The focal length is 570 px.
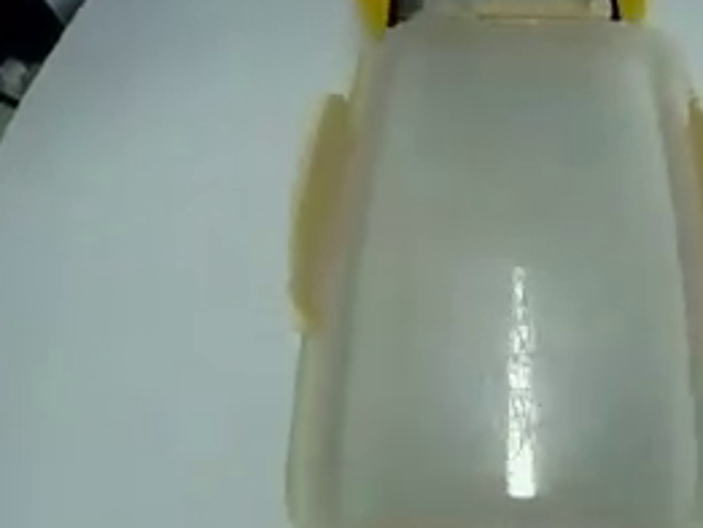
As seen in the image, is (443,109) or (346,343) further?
(443,109)

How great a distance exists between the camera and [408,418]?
124 millimetres

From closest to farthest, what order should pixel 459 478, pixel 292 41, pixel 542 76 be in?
pixel 459 478 < pixel 542 76 < pixel 292 41

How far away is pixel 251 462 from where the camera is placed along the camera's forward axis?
0.145 meters

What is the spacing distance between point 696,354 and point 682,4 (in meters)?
0.157

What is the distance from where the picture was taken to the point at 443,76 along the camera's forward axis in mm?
168

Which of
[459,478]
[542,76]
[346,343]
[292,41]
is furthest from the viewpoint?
[292,41]

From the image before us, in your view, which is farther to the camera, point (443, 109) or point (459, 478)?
point (443, 109)

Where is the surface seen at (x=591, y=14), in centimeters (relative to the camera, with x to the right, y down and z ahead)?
(7.5, -8.7, 16.7)

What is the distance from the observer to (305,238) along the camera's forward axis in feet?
0.523

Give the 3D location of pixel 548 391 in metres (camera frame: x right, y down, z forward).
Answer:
(0.043, 0.029, 0.118)

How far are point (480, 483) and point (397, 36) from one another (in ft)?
0.458

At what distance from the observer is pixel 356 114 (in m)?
0.171

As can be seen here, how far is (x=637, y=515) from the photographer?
0.330ft

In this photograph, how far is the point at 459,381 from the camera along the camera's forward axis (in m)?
0.125

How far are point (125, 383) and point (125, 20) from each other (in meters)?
0.201

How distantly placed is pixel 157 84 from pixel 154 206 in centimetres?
6.7

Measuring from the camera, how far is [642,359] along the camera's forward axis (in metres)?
0.116

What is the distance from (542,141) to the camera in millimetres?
149

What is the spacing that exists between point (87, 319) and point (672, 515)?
18.4 cm

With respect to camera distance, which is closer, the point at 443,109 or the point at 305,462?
the point at 305,462

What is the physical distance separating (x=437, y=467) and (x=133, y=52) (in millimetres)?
235

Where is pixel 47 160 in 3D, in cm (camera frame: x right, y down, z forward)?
(-14.2, -4.8, 23.1)
